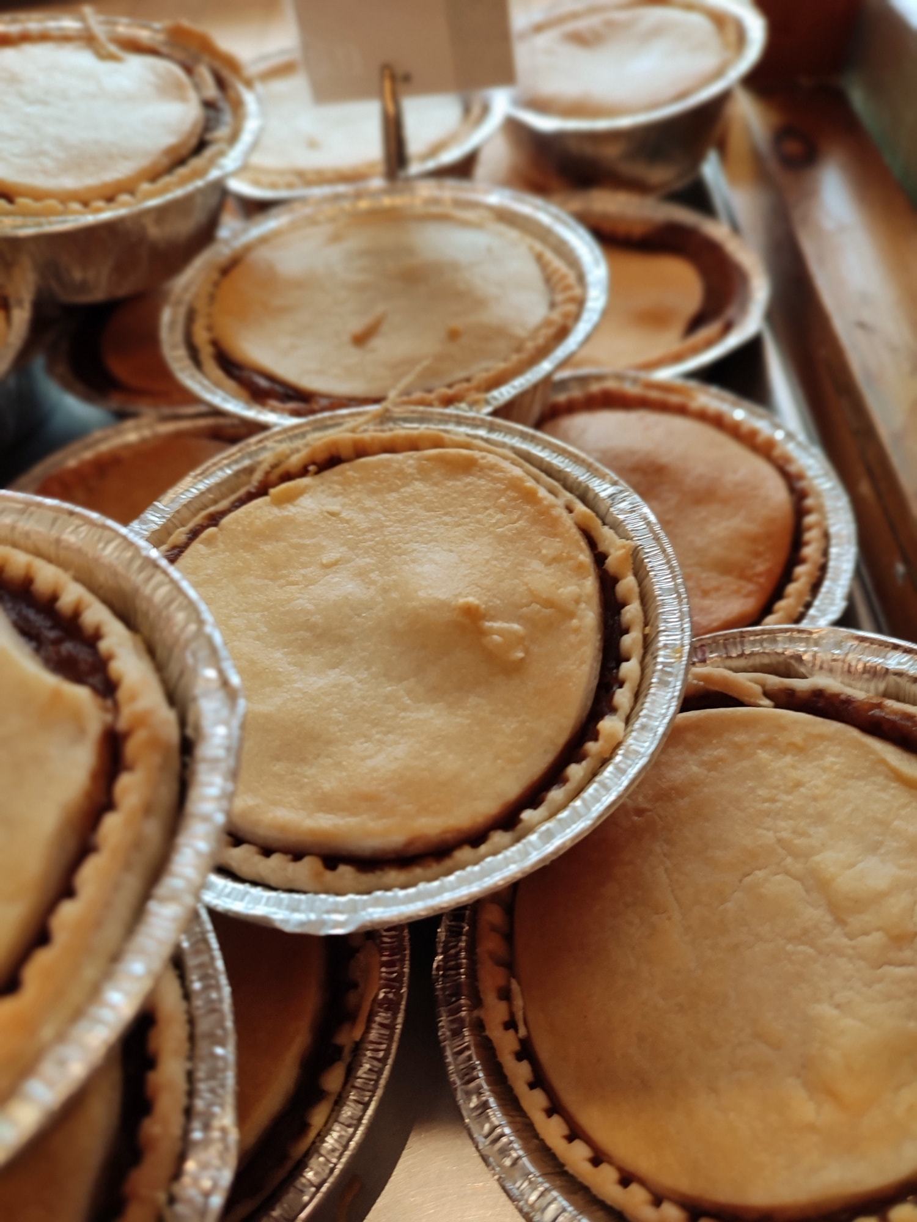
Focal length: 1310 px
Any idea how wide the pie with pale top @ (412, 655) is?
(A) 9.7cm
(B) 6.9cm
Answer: (A) 9.7cm
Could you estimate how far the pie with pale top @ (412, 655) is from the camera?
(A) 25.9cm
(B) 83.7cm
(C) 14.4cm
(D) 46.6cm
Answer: (A) 25.9cm
